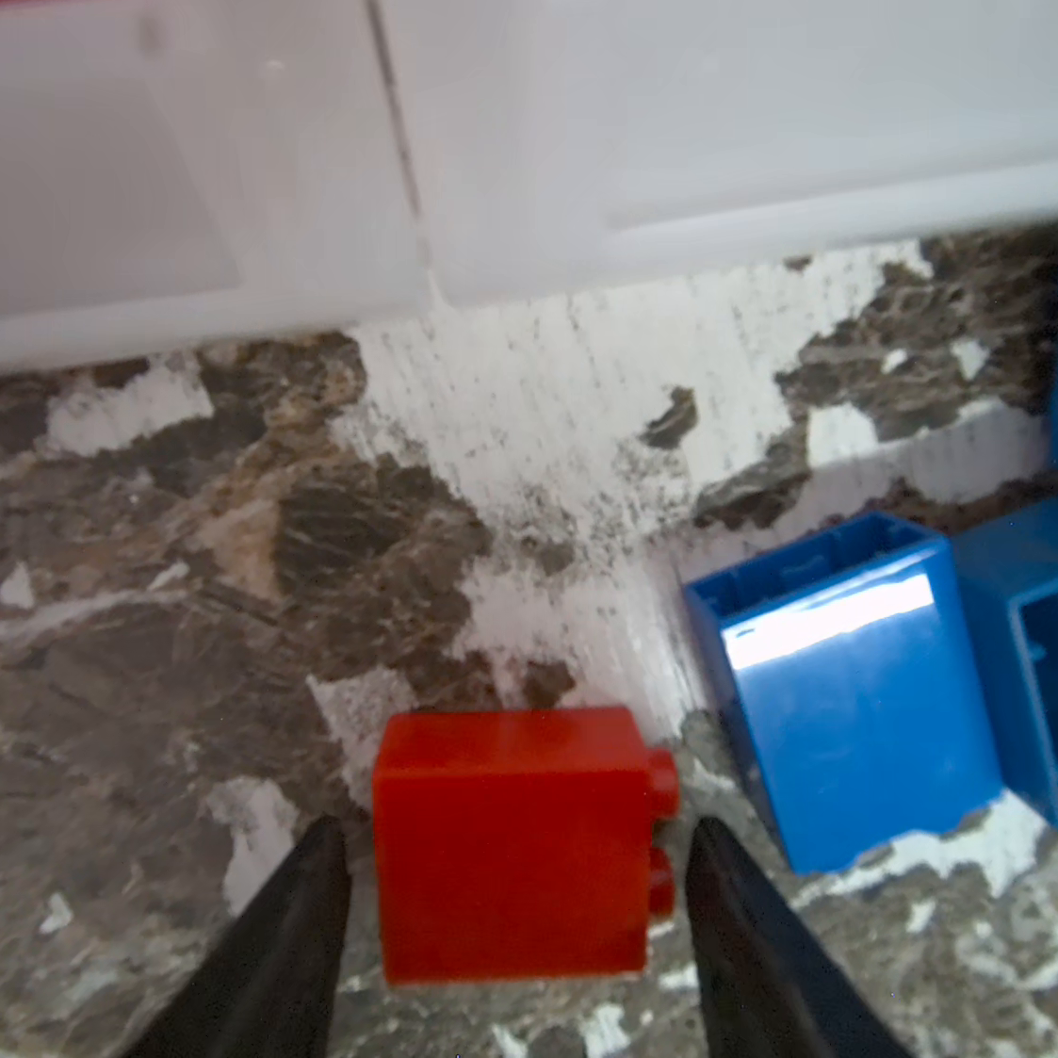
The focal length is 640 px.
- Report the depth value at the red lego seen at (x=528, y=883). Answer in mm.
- 88 mm
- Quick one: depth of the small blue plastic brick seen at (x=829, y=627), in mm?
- 82 mm
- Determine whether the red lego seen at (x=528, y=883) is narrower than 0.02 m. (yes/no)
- no
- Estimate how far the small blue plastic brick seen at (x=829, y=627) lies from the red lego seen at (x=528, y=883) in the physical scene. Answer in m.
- 0.052 m
